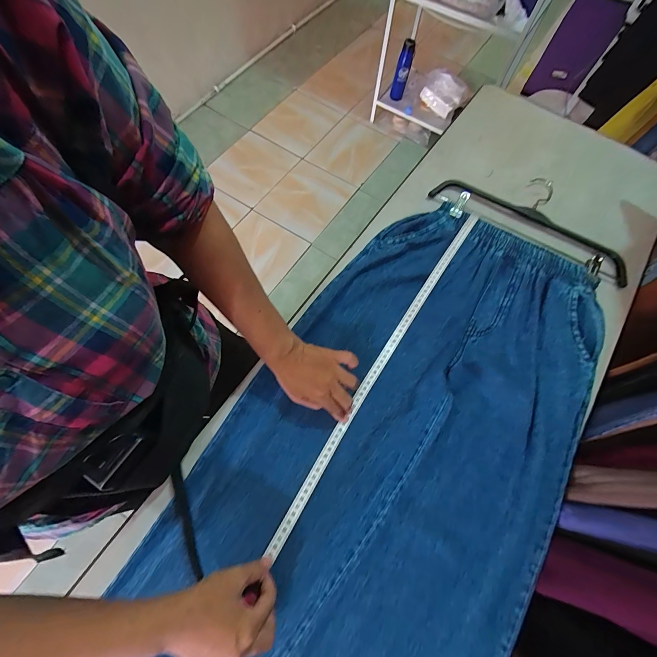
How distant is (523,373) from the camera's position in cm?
46.8

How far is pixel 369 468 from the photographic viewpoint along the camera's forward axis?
42.6cm

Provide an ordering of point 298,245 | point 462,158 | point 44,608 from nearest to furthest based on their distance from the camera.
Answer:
point 44,608 → point 462,158 → point 298,245

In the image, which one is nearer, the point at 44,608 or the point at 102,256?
the point at 102,256

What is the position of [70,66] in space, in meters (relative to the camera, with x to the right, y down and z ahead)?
(-0.128, -0.130, 0.158)

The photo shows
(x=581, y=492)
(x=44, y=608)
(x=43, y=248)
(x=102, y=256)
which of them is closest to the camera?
(x=43, y=248)

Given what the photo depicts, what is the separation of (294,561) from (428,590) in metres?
0.17

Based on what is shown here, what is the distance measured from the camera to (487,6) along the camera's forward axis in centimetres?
103.3

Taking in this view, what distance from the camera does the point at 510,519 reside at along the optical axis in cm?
40.8

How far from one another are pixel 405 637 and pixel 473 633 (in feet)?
0.26

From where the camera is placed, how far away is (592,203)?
0.64 m

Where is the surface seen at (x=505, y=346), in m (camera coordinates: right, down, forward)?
(0.273, 0.028, 0.489)

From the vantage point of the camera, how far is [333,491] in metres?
0.42

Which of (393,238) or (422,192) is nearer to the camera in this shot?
(393,238)

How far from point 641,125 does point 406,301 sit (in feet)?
3.89

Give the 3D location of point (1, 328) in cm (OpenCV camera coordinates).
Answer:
(-18.0, 0.0, 17.5)

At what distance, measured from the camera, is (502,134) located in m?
0.64

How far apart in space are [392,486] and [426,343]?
20.7cm

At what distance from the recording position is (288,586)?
383mm

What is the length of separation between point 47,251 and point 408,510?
0.45 metres

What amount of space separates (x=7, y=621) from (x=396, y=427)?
1.334 ft

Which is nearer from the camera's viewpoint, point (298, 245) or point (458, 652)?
point (458, 652)

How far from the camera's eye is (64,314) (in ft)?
0.64
